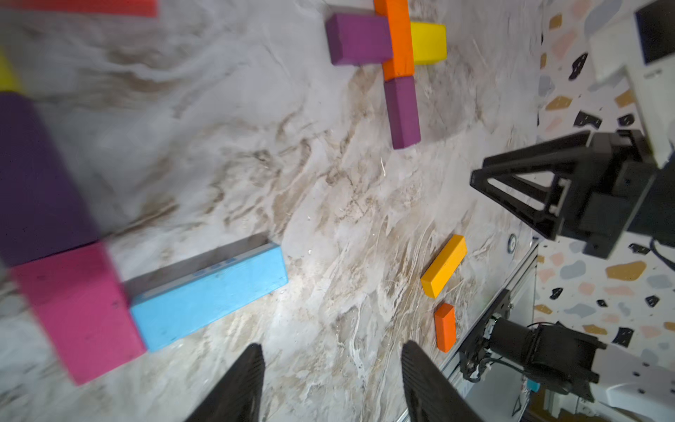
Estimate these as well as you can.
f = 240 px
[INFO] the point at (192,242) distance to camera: 14.7 cm
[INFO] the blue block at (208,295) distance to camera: 14.3 cm
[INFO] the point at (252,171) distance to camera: 16.3 cm
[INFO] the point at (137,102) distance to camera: 12.4 cm
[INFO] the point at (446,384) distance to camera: 6.9 cm
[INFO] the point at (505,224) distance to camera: 46.0 cm
